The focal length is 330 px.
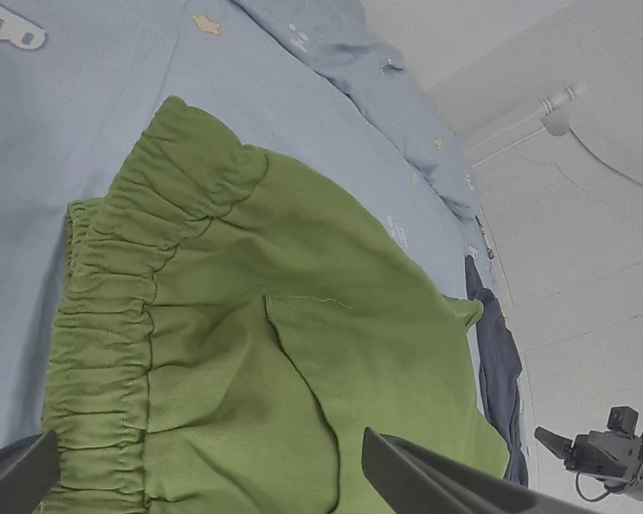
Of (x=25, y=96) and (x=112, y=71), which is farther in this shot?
(x=112, y=71)

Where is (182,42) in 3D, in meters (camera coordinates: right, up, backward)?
(-0.097, 0.172, -0.219)

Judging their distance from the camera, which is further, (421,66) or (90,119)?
(421,66)

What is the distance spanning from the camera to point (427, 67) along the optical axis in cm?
153.5

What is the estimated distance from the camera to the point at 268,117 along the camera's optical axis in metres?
0.272

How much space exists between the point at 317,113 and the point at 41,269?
1.105 ft

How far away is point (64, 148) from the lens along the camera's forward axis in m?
0.114

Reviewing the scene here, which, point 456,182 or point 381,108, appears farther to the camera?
point 456,182

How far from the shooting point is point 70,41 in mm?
134

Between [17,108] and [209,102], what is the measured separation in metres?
0.134

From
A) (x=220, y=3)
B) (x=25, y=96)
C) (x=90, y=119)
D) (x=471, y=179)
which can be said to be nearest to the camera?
(x=25, y=96)

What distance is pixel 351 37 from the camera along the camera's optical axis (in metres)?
0.494

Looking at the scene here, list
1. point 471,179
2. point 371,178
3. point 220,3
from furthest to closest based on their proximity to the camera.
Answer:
1. point 471,179
2. point 371,178
3. point 220,3

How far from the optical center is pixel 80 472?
0.070m

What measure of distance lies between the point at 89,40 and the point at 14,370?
0.627 feet

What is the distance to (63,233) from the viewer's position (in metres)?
0.102

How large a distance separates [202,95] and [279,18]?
0.847 feet

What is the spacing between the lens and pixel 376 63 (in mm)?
533

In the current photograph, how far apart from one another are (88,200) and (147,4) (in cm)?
21.1

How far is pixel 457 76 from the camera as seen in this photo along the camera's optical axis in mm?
1561

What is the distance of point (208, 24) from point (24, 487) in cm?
35.4

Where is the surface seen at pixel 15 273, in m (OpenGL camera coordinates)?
(-0.103, -0.004, -0.081)

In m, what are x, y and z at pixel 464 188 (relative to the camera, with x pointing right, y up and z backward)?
(0.335, 0.157, -0.782)
